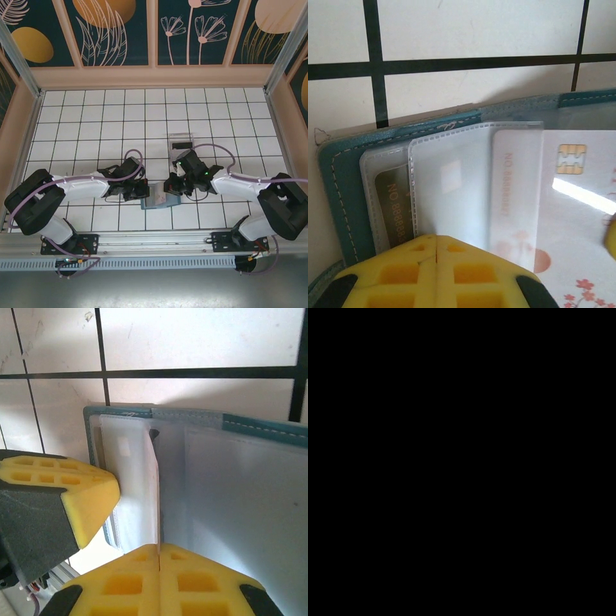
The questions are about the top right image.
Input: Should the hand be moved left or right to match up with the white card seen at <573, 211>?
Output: To bring the tool in line with the white card seen at <573, 211>, nudge it right.
